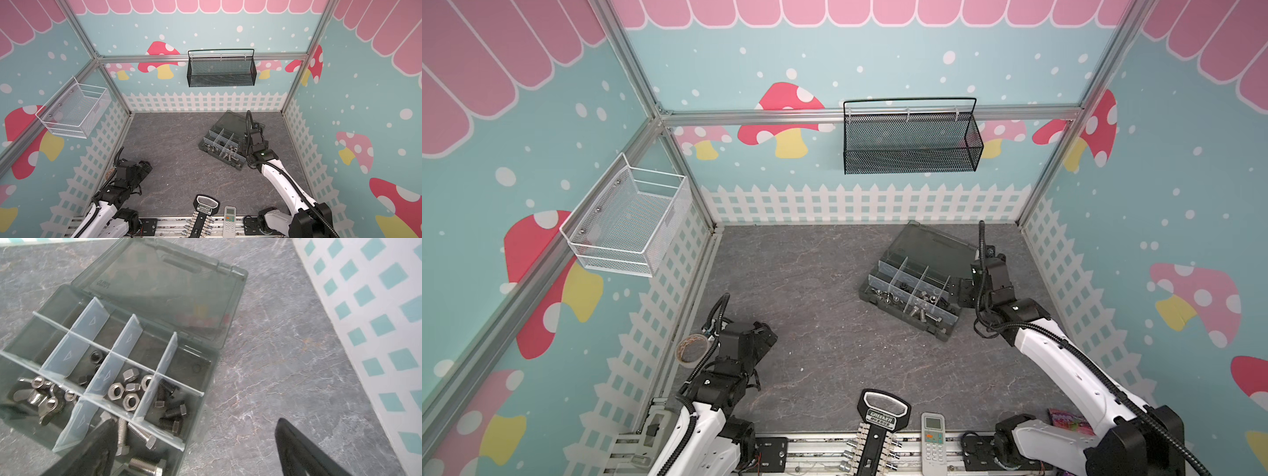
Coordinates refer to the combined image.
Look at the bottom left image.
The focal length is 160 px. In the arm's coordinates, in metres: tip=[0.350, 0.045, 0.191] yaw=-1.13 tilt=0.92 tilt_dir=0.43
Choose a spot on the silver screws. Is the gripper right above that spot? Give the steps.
Silver screws: at (143, 468)
Where the gripper would land: (192, 426)
Offset right in the picture ≈ -0.063 m
Offset up in the picture ≈ -0.048 m
Picture right, in the arm's axes = (cos(yaw), sin(yaw)) = (cos(-1.13), sin(-1.13)) = (0.427, -0.904)
Picture up, in the arm's axes = (-sin(yaw), cos(yaw)) = (0.904, 0.427)
Move = offset right * picture right + offset up * picture up = -0.063 * (0.427, -0.904) + (-0.048) * (0.904, 0.427) = (-0.070, 0.036) m
Goal = tip + move = (0.350, 0.045) + (-0.070, 0.036) = (0.280, 0.081) m
Length of the move = sqrt((-0.070)^2 + 0.036^2) = 0.079 m
Lined up (within 0.02 m)? 0.079 >= 0.02, so no
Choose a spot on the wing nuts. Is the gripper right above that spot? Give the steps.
Wing nuts: at (48, 403)
Where the gripper would land: (192, 426)
Offset right in the picture ≈ -0.214 m
Offset up in the picture ≈ 0.028 m
Picture right, in the arm's axes = (cos(yaw), sin(yaw)) = (cos(-1.13), sin(-1.13)) = (0.427, -0.904)
Picture up, in the arm's axes = (-sin(yaw), cos(yaw)) = (0.904, 0.427)
Move = offset right * picture right + offset up * picture up = -0.214 * (0.427, -0.904) + 0.028 * (0.904, 0.427) = (-0.066, 0.205) m
Goal = tip + move = (0.350, 0.045) + (-0.066, 0.205) = (0.284, 0.250) m
Length of the move = sqrt((-0.066)^2 + 0.205^2) = 0.215 m
Lined up (within 0.02 m)? 0.215 >= 0.02, so no
